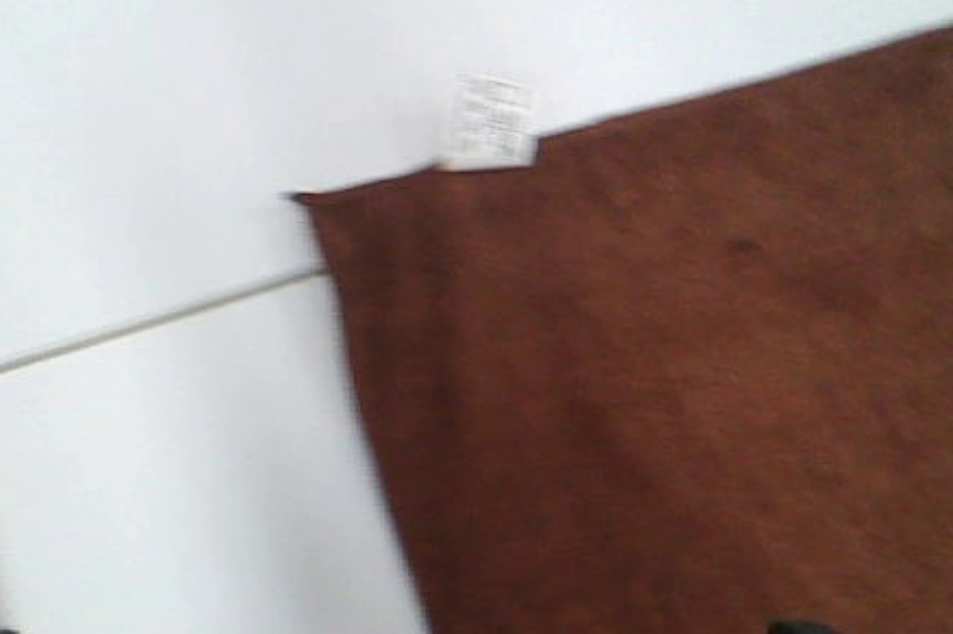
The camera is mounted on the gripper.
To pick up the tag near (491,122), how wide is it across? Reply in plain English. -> The breadth of the tag near (491,122) is about 2.8 cm.
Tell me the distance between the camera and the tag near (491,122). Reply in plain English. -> The photo places the tag near (491,122) at a depth of 36.1 cm.
